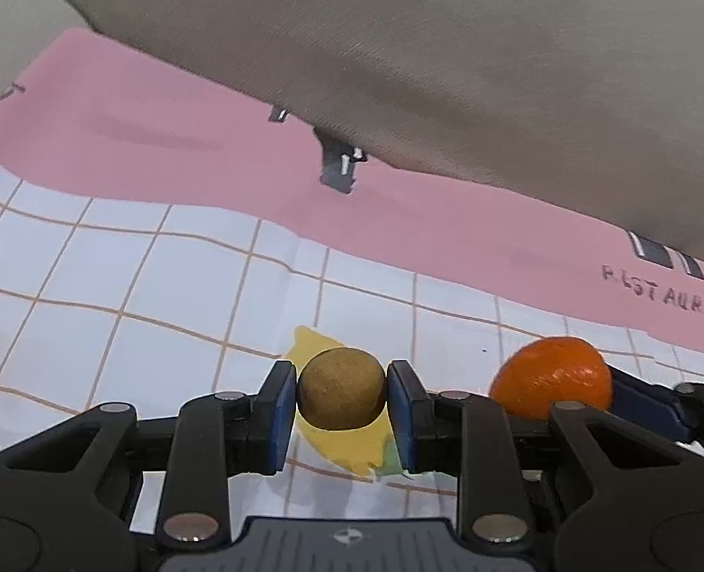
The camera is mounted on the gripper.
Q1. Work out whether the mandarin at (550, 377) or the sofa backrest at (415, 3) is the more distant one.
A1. Farther: the sofa backrest

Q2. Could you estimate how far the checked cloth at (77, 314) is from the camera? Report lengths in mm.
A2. 211 mm from the camera.

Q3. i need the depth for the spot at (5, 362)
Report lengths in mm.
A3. It's roughly 191 mm from the lens.

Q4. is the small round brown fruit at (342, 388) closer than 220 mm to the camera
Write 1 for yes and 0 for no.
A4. 1

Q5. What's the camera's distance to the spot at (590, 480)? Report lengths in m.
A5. It's about 0.068 m away.

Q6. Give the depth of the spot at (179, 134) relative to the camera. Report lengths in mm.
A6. Looks like 295 mm.

